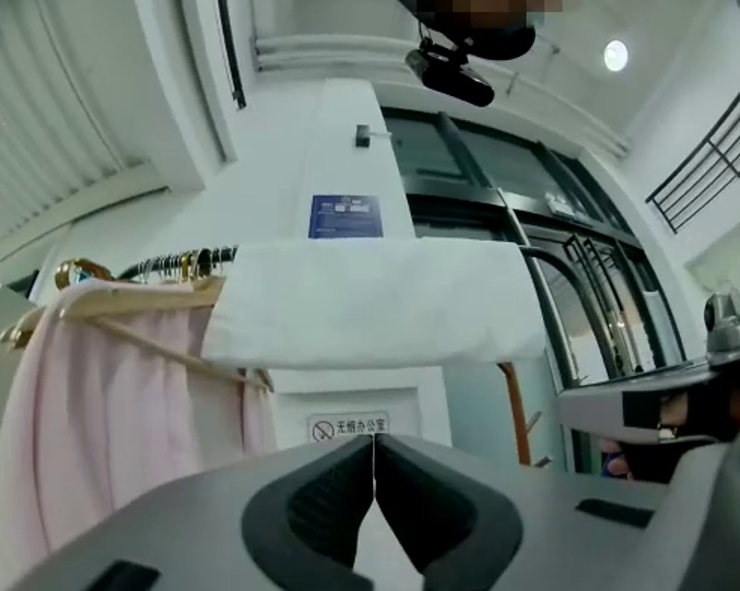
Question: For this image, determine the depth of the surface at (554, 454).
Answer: About 892 millimetres.

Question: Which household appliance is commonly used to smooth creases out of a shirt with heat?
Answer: An iron

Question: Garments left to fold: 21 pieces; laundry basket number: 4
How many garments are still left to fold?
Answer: 21 pieces

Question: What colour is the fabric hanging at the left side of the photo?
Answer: The fabric is light pink.

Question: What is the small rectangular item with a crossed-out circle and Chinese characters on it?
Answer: It is a no-smoking sign.

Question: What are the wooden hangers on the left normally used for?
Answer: Hanging up clothes

